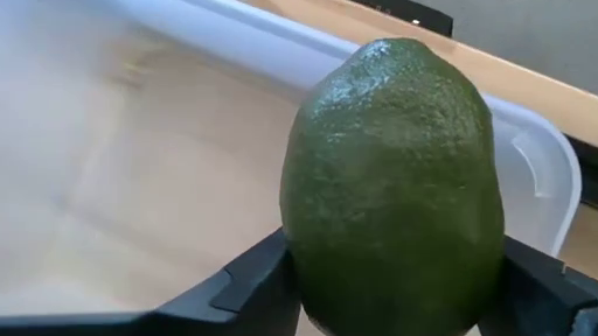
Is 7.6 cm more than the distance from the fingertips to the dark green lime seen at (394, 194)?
yes
